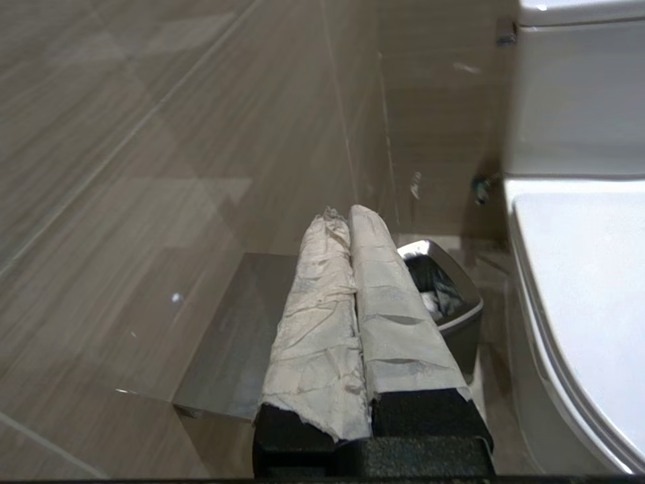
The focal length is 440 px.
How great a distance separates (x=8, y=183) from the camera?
0.197 meters

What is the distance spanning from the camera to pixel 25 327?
0.692 feet

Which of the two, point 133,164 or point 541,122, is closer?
point 133,164

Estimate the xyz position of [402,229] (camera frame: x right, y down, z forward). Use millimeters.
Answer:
(250, -37, 1375)

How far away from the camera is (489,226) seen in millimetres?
1299

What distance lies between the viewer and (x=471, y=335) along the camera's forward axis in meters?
0.863

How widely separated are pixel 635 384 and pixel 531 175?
16.51 inches

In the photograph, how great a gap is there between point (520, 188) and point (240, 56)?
0.626 metres

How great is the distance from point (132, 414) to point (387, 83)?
0.919 metres

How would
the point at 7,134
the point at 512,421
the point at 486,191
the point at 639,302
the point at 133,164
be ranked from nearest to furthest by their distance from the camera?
the point at 7,134, the point at 133,164, the point at 639,302, the point at 512,421, the point at 486,191

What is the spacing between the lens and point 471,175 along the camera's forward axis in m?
1.177

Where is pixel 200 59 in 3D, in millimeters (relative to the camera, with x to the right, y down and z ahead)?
(-93, -139, 328)

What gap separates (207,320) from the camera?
368 mm

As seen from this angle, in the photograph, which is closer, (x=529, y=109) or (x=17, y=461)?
(x=17, y=461)

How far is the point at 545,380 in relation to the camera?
610 mm

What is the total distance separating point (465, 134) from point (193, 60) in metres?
0.899

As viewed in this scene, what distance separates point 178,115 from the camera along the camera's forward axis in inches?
12.20

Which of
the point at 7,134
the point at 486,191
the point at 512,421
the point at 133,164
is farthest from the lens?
the point at 486,191

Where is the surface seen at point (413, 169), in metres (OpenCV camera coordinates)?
(0.247, -0.197, 1.201)

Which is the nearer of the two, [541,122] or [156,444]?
[156,444]

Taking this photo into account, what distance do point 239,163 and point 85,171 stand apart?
0.172 m

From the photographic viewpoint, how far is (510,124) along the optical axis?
780mm

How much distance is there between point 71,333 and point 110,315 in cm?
2.9
